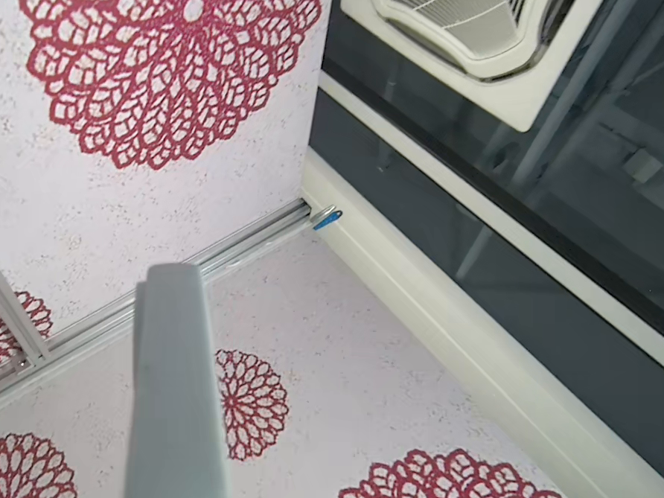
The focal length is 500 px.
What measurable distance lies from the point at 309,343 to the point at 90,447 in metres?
0.380

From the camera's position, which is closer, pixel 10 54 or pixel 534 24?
pixel 10 54

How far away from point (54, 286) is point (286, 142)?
41.7cm

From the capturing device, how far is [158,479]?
59 mm

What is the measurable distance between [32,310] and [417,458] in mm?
597

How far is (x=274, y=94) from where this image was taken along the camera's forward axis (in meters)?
0.735

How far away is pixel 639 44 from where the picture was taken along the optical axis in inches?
76.94

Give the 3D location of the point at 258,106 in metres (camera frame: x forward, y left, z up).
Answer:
(0.726, 0.108, 0.185)

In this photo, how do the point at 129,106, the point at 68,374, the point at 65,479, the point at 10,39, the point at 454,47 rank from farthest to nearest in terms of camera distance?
the point at 454,47
the point at 68,374
the point at 65,479
the point at 129,106
the point at 10,39

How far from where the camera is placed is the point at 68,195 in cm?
58.1

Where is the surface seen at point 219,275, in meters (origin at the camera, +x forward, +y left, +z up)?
(0.876, 0.199, -0.042)

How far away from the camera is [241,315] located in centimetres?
84.2

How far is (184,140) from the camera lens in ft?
2.181

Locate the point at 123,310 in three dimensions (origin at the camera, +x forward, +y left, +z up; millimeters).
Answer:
(778, 345, -92)

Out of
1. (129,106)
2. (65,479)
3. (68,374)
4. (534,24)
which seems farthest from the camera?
(534,24)

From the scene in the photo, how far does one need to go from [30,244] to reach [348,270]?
1.759ft

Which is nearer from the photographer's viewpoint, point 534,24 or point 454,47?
point 534,24

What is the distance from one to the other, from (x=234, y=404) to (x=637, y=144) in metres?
1.982

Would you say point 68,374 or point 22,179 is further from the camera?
point 68,374

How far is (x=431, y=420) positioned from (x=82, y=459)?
1.704ft

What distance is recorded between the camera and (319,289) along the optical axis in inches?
35.24

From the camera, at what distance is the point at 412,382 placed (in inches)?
32.34

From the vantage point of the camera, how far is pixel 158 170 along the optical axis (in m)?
0.664
